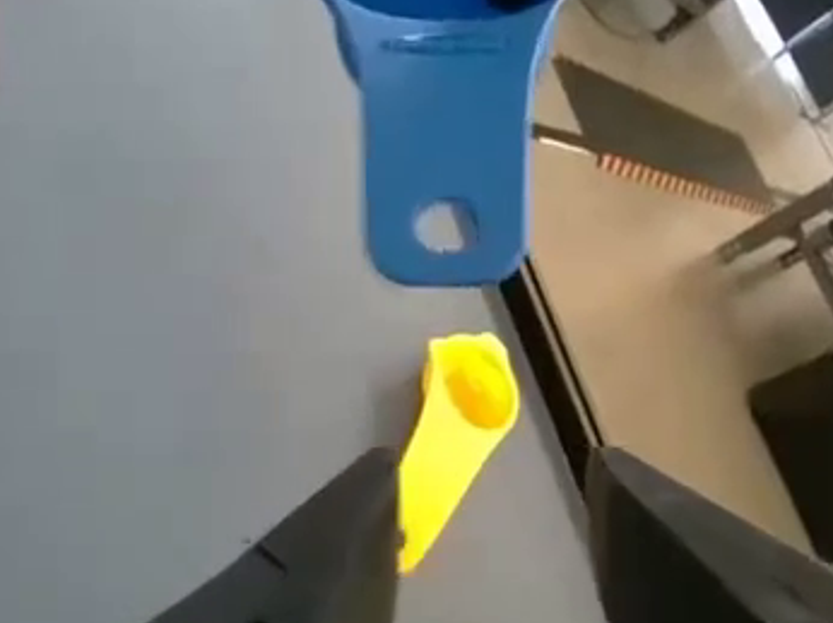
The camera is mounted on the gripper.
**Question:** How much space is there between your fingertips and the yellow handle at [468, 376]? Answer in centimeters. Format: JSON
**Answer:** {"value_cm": 27.8}

